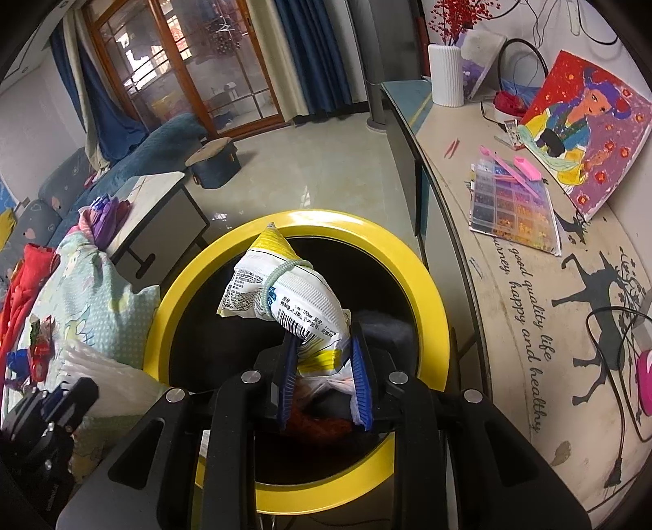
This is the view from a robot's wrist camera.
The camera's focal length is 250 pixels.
Depth difference? point <443, 112> vs. point <452, 309>.
(A) 34.0 centimeters (B) 17.9 centimeters (C) 9.4 centimeters
B

Does point <379, 164> sit beyond the 160 centimeters mark from the camera?
(A) Yes (B) No
B

Distance of point <124, 272> from the lens?
(A) 62.9 centimeters (B) 28.6 centimeters (C) 42.4 centimeters (D) 19.3 centimeters
A

Let me know the depth of point <326, 386>.
(A) 8.3 centimeters (B) 21.3 centimeters (C) 13.3 centimeters (D) 34.1 centimeters
D

